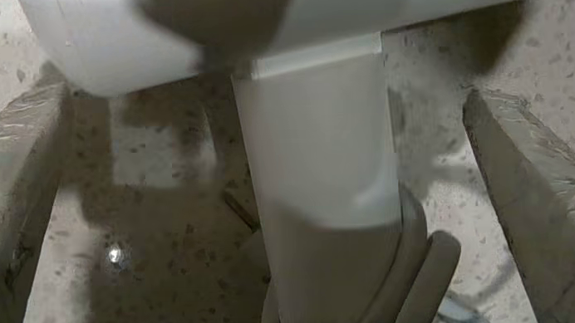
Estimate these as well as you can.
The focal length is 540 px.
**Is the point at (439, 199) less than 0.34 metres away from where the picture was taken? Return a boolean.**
True

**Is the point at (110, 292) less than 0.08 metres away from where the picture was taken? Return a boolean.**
False

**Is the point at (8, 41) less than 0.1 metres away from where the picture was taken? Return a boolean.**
False

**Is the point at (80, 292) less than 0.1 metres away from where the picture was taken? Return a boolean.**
False

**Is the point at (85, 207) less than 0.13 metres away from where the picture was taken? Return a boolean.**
False

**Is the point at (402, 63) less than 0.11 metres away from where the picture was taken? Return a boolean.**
False

